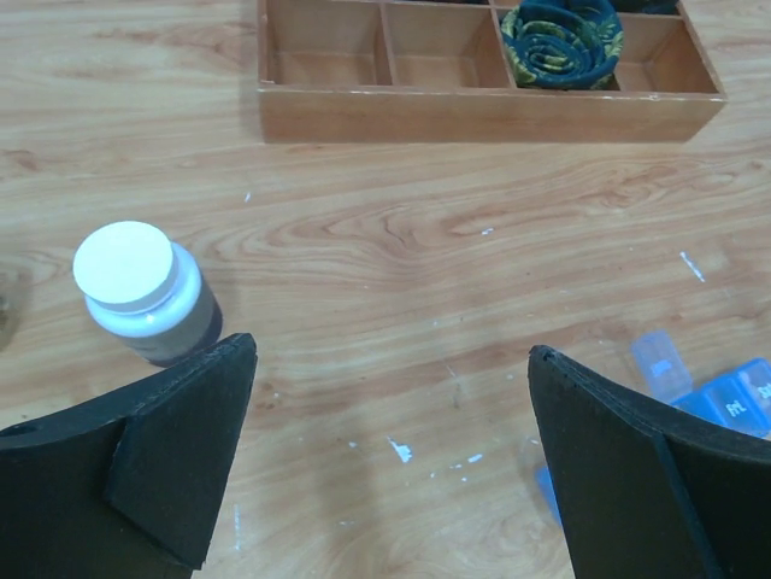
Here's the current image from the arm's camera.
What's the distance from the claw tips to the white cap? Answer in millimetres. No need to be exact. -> 122 millimeters.
